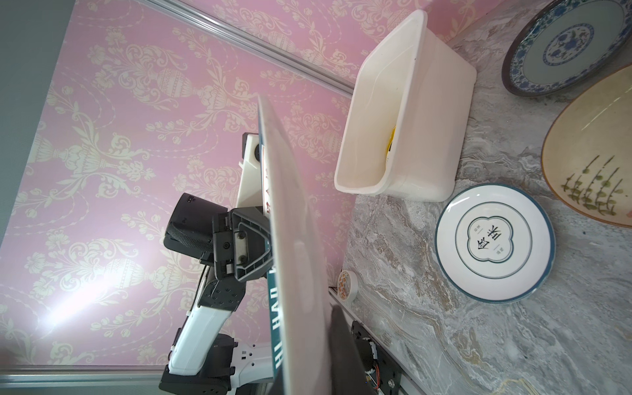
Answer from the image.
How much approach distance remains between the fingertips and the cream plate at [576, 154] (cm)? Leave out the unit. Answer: 22.1
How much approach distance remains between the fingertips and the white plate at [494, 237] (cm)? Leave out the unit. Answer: 23.4
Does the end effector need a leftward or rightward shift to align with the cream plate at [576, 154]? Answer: right
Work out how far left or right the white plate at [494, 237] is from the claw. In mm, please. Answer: right 290
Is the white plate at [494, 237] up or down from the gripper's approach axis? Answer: down
